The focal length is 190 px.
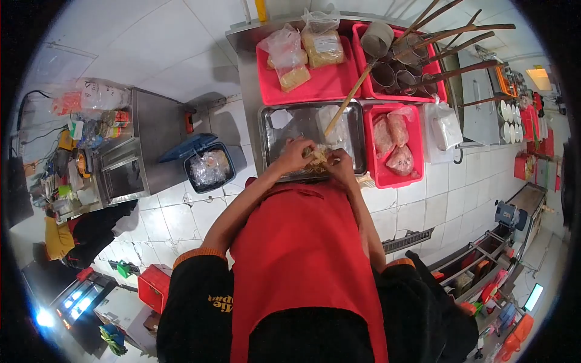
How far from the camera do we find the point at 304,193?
47.4 cm

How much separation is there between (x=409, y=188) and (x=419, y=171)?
3.893ft

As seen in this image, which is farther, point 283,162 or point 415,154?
point 415,154

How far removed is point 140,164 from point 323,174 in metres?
0.908

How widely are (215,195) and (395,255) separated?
79.35 inches

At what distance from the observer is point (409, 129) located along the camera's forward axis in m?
0.612

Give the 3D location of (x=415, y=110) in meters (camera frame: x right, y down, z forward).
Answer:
(0.468, -0.282, 0.551)

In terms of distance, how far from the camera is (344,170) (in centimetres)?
54.3

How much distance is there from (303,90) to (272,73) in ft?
0.446

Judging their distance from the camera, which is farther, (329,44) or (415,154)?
(415,154)

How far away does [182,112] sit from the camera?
3.916 feet

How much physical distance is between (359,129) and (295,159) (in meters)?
0.290

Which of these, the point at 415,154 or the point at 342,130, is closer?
the point at 342,130

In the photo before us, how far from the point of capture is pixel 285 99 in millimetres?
645

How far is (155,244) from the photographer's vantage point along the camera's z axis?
169.4 centimetres

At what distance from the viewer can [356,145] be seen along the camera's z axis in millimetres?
666

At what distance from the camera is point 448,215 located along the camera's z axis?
1702 millimetres

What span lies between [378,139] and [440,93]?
14.63 inches

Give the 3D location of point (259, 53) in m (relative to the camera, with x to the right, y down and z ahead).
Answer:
(-0.115, -0.479, 0.550)

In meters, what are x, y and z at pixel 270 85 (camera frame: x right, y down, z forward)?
(-0.077, -0.368, 0.614)

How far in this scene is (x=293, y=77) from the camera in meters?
0.562
